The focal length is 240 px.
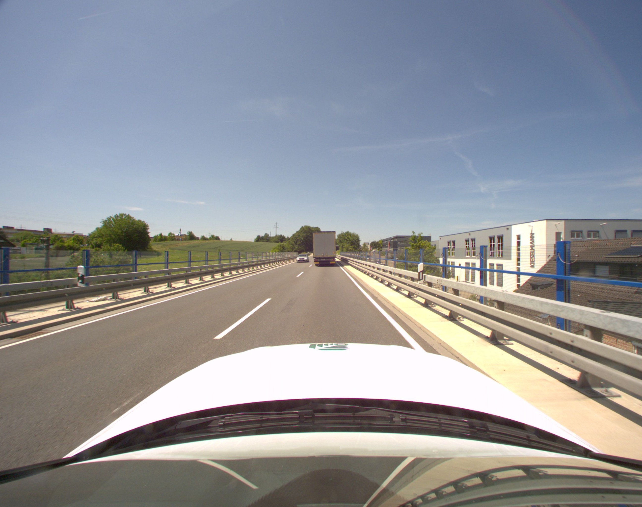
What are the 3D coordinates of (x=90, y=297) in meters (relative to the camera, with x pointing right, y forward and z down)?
(-6.57, 6.69, 1.25)

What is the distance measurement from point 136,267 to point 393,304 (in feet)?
34.4

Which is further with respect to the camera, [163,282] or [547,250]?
[547,250]

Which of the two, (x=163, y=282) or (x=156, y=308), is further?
(x=163, y=282)

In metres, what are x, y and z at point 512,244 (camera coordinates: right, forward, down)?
(42.31, 54.31, -1.74)

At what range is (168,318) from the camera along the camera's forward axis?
19.7 ft

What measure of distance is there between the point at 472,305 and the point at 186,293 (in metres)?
10.2

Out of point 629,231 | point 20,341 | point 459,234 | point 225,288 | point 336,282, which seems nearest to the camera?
point 20,341

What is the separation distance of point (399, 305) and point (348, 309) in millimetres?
1438

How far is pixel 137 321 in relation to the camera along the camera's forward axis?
5.75 meters

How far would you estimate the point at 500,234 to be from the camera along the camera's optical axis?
191 feet

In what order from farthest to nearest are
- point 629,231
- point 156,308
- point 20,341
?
point 629,231 → point 156,308 → point 20,341

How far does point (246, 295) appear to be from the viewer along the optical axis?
29.9ft

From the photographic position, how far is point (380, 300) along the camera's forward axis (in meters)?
7.89

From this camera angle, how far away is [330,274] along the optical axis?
1732 cm

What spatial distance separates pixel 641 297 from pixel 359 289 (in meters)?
20.0

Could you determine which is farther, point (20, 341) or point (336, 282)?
point (336, 282)

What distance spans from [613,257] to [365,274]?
1956 cm

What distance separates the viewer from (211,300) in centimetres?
817

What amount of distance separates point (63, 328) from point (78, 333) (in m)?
0.62

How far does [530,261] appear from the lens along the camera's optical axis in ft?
162

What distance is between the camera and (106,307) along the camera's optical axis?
6973 millimetres

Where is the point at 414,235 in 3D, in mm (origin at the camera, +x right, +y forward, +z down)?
(9294, 25174, -1755)
